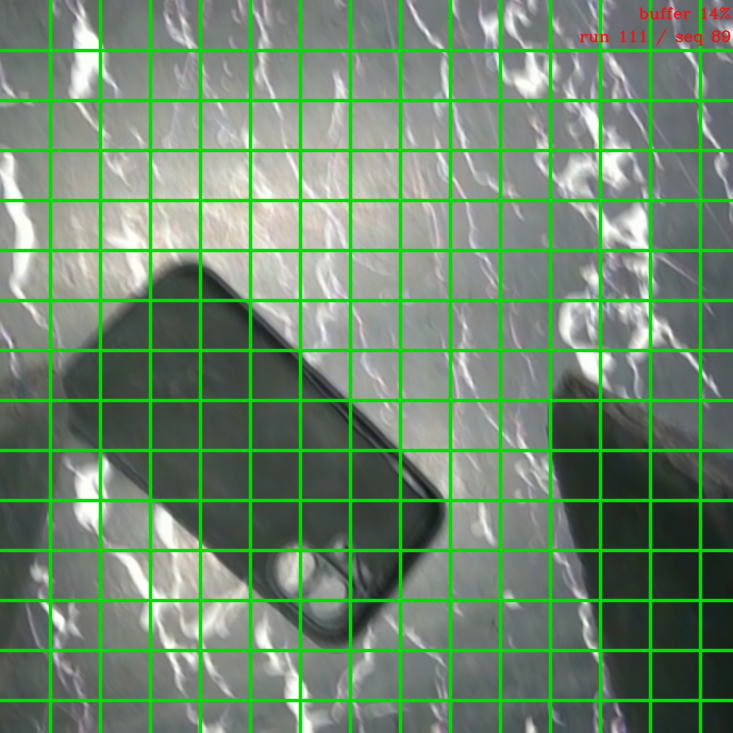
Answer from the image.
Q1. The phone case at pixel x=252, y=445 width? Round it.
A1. Roughly 8 cm

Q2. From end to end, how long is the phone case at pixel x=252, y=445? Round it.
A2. Roughly 15 cm

